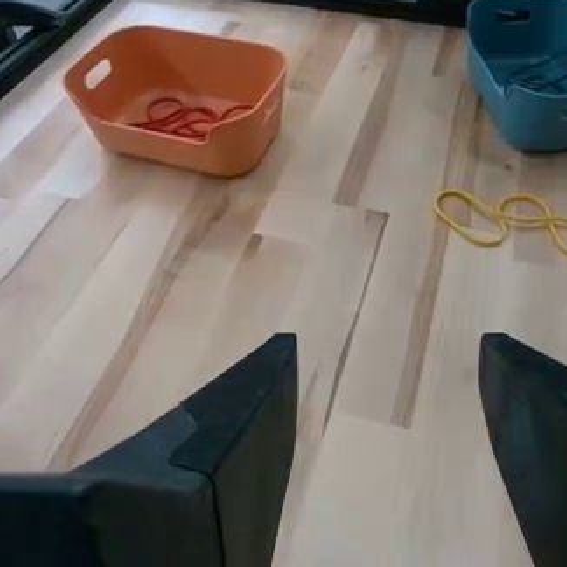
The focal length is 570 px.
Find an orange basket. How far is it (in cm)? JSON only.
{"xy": [156, 74], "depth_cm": 47.9}
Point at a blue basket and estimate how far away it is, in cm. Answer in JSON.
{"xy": [538, 49], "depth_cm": 52.4}
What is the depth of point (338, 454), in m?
0.293
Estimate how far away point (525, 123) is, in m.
0.428
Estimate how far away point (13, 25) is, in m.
0.539
